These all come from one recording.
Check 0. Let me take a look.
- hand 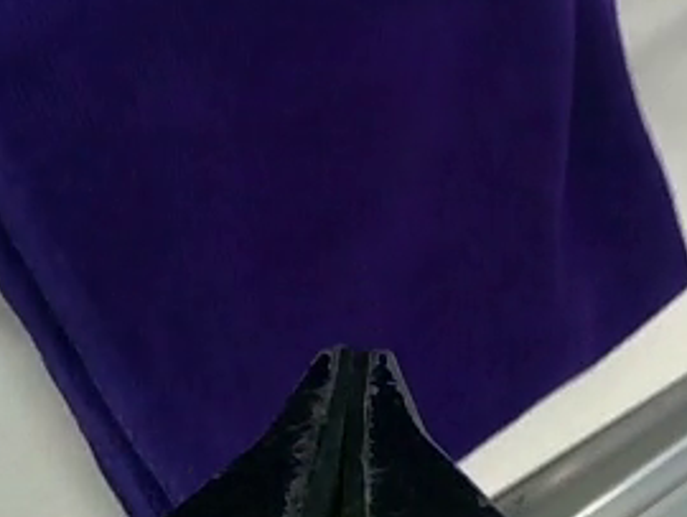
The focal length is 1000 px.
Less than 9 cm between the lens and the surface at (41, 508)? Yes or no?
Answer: no
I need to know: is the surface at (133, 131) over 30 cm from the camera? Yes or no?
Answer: no
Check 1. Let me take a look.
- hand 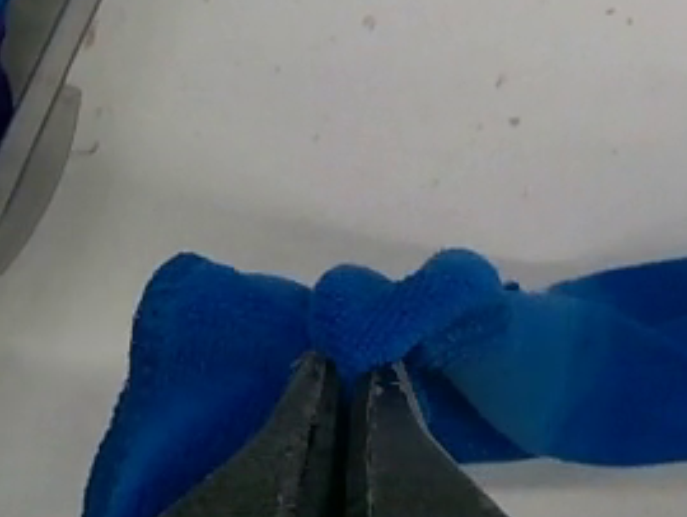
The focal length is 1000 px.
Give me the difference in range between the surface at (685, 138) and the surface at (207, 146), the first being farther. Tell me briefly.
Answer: Around 9 cm, I think.
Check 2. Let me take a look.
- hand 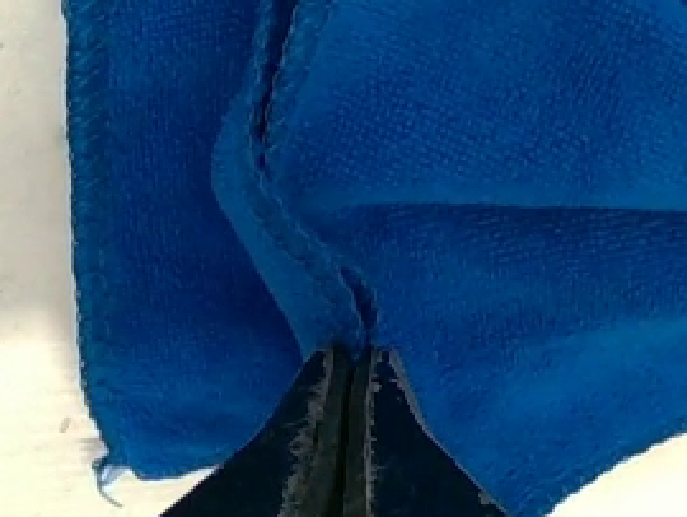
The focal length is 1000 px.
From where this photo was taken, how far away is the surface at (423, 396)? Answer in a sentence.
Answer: That's 17 cm.
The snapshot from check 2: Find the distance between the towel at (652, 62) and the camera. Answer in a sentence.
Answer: Its depth is about 14 cm.
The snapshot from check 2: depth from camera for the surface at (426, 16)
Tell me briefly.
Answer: Around 13 cm.
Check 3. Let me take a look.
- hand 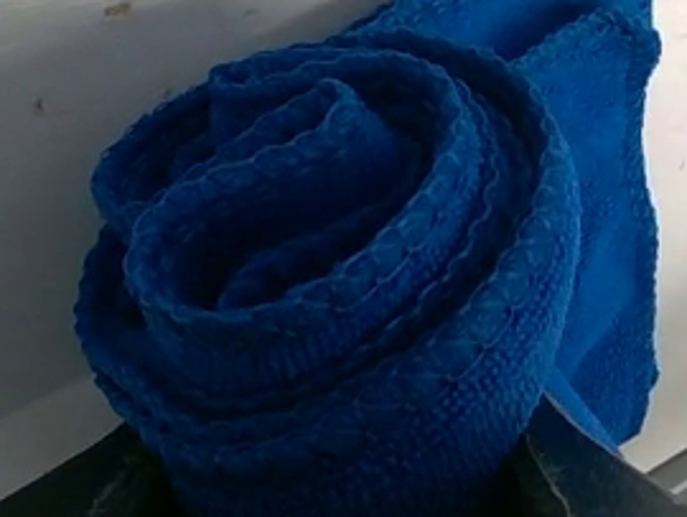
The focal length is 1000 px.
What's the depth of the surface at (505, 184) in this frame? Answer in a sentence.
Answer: I'd say 10 cm.
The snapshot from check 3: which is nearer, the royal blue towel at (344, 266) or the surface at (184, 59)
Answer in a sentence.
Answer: The royal blue towel at (344, 266) is closest.
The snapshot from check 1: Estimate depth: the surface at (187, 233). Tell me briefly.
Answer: Estimated at 54 cm.
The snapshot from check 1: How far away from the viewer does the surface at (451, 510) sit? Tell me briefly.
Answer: Somewhere near 9 cm.
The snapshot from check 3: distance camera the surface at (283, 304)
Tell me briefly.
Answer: About 9 cm.
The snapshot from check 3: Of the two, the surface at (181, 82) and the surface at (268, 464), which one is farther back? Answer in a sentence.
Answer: It would be the surface at (181, 82).
